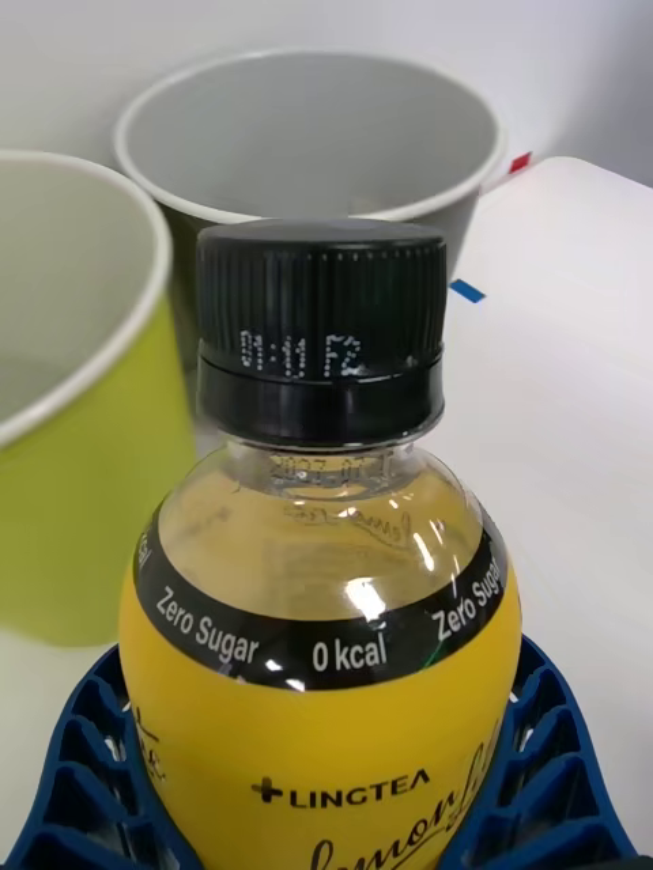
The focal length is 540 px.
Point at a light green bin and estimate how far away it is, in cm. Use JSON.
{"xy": [82, 517], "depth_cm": 22.6}
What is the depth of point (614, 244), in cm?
61.3
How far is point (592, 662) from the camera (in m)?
0.335
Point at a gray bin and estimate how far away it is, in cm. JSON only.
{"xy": [313, 136], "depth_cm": 37.3}
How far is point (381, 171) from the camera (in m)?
0.381
